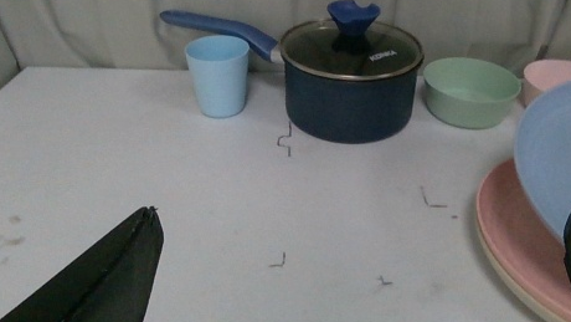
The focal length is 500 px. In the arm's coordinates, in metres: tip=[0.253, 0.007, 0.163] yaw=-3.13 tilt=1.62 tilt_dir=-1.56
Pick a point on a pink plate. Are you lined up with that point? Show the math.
Pink plate: at (519, 231)
Where the gripper would land if lowered vertically: below the image
Offset right in the image ≈ 0.187 m
Offset up in the image ≈ 0.255 m
Image right, in the arm's axes = (cos(yaw), sin(yaw)) = (cos(-3.13), sin(-3.13)) = (-1.000, -0.012)
Image up, in the arm's axes = (-sin(yaw), cos(yaw)) = (0.012, -1.000)
Move = offset right × image right + offset up × image up = 0.187 × (-1.000, -0.012) + 0.255 × (0.012, -1.000) = (-0.184, -0.257) m
Target = tip + move = (0.253, 0.007) + (-0.184, -0.257) = (0.069, -0.250) m
Distance to move = √((-0.184)² + (-0.257)²) = 0.316 m
Lined up (within 0.02 m)? 0.316 ≥ 0.02, so no
